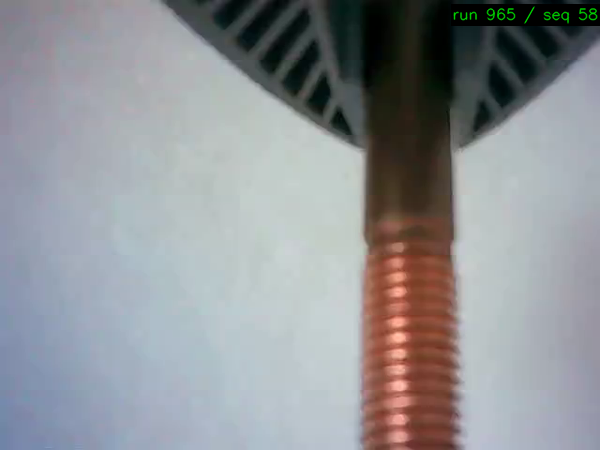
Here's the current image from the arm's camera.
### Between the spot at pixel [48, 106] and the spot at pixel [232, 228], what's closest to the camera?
The spot at pixel [48, 106]

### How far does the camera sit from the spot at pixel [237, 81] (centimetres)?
About 15 centimetres

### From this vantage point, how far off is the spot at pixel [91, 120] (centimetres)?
About 15 centimetres

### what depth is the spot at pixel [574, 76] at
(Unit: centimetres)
About 15 centimetres

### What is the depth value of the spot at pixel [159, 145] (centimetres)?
About 16 centimetres

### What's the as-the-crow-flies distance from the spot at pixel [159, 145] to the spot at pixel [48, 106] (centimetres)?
About 4 centimetres

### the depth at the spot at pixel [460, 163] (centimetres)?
About 17 centimetres

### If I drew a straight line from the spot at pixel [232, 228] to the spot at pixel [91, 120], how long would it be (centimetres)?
About 7 centimetres

